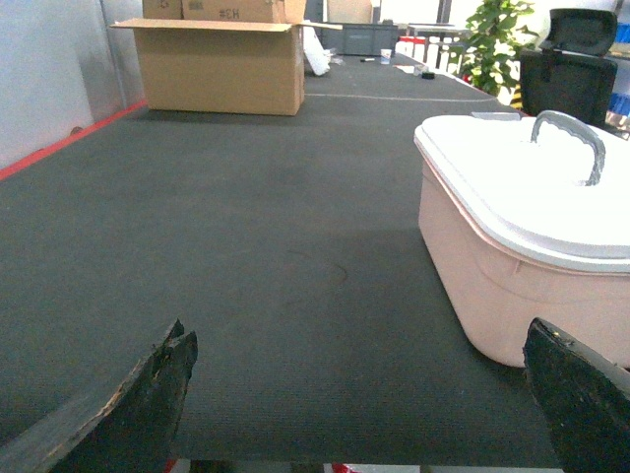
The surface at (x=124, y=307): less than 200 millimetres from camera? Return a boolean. false
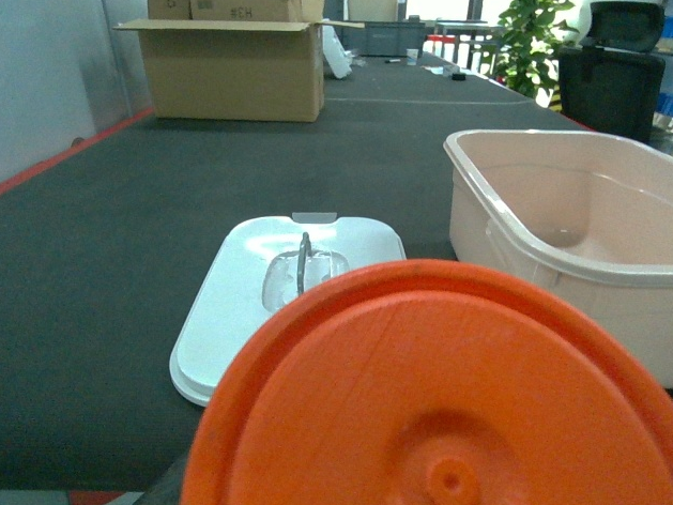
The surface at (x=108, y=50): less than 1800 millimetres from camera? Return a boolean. true
